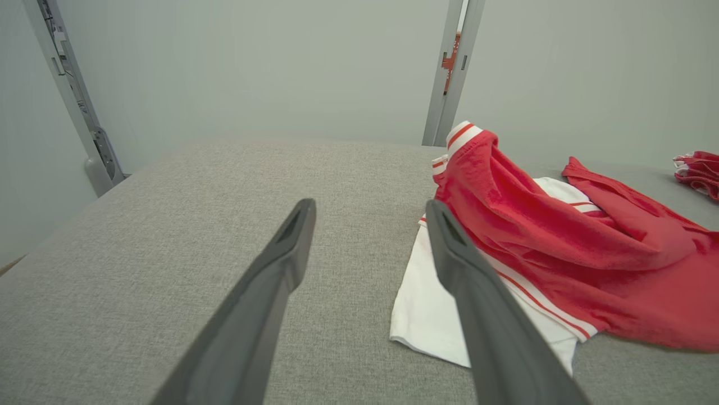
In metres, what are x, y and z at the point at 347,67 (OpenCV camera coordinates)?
(-0.030, -0.324, 0.702)

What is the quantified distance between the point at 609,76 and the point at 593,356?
32.51 inches

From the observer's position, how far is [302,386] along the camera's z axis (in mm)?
169

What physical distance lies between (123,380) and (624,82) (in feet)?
3.61

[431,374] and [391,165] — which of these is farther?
[391,165]

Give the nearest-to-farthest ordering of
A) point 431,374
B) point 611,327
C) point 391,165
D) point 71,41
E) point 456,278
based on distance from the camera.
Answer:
1. point 456,278
2. point 431,374
3. point 611,327
4. point 391,165
5. point 71,41

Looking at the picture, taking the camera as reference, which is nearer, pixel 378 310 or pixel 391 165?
pixel 378 310

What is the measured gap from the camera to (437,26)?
0.65 metres

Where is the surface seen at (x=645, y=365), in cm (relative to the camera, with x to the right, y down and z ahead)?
(21.2, 12.8, 18.9)

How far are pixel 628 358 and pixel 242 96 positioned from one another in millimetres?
851

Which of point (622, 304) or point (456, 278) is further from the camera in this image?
point (622, 304)

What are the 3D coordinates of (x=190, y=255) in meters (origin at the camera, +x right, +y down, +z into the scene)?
(-0.151, 0.055, 0.241)

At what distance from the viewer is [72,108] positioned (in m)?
0.55

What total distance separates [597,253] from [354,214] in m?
0.21

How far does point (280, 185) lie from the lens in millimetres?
339

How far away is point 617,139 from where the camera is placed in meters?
0.79

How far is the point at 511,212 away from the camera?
208 mm

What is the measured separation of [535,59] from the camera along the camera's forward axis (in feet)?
2.24

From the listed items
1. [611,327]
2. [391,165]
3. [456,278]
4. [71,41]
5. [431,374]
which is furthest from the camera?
[71,41]

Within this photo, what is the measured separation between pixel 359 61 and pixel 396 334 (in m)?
0.67

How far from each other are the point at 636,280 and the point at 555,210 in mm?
101

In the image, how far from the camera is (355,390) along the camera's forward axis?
170 millimetres

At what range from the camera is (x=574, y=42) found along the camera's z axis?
0.66 metres
